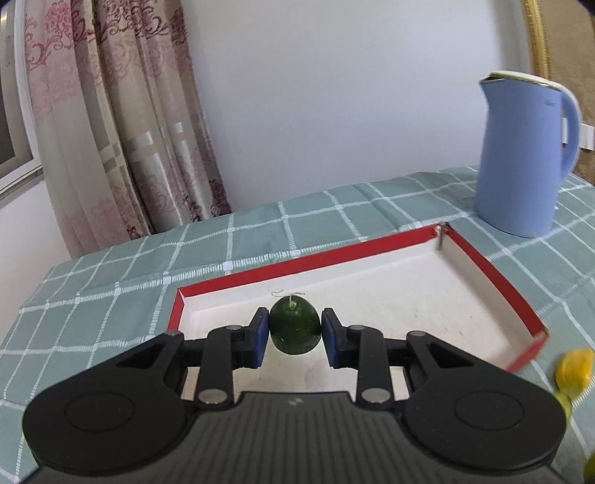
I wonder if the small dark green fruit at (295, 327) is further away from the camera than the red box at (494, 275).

no

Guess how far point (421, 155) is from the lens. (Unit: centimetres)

The depth is 105.8 cm.

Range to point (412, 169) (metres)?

Roughly 1.093 m from the viewpoint.

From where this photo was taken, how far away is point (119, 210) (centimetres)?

Around 65.5 cm.

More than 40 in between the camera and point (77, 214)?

no

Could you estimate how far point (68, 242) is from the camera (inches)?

Roughly 24.9 in.

